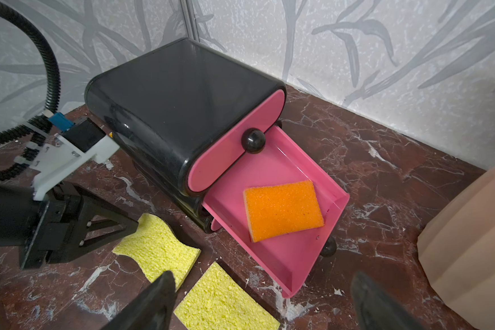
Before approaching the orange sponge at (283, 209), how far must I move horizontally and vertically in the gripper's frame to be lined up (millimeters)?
It's 30 millimeters to the right and 88 millimeters down.
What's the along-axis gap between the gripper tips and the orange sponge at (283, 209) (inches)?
Close to 7 inches.
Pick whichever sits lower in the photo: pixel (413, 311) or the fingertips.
Pixel (413, 311) is lower in the photo.
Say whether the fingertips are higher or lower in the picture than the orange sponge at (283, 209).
The fingertips are lower in the picture.
